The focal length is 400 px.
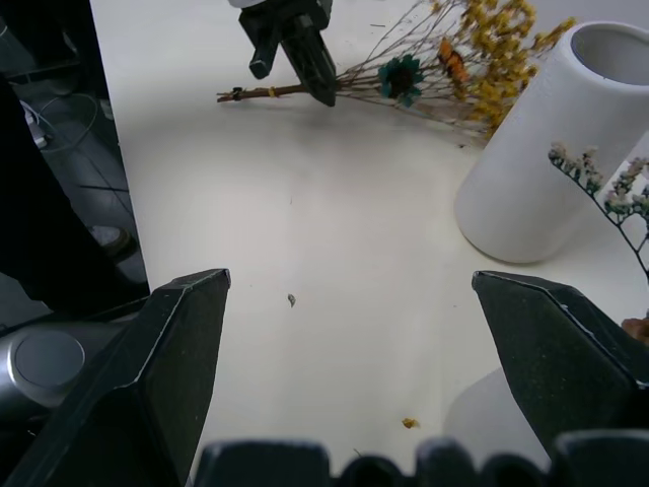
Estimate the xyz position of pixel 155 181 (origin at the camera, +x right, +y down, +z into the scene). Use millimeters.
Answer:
(-131, -49, 318)

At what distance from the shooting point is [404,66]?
12.77 inches

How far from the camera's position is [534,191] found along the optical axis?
9.12 inches

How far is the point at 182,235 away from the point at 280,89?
16.1cm

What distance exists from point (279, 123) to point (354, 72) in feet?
0.324

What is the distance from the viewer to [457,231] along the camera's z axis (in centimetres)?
30.7

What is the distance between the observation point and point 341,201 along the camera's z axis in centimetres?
31.8

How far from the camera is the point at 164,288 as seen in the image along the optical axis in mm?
77

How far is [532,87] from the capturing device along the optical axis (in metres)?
0.216

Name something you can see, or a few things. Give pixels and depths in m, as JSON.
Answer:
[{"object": "small teal flower", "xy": [402, 74], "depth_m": 0.328}]

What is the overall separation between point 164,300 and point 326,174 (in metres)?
0.270

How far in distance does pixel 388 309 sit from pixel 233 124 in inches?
8.33

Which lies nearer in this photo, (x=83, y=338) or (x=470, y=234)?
(x=470, y=234)

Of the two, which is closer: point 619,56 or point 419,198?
point 619,56

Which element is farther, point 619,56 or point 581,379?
point 619,56

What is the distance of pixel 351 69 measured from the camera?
0.397 metres

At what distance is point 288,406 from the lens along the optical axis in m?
0.235

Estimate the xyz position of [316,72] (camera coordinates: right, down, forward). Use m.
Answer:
(-0.003, -0.134, 0.315)
